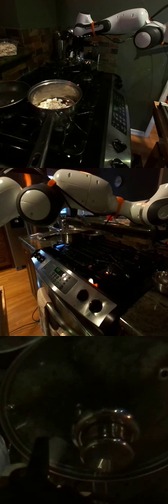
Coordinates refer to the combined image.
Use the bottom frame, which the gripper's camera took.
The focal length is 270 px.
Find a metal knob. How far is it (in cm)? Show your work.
Location: (106, 432)
Edges: (102, 473), (107, 408)
Size in the image = √((107 - 102)² + (473 - 408)²) = 65 px
Physical size ≈ 5.5 cm
Distance = focal length × physical size / size in the image = 270 × 5.5 / 65 = 22.8 cm
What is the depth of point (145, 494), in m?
0.357
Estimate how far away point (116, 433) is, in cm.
21.5
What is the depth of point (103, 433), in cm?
21.5
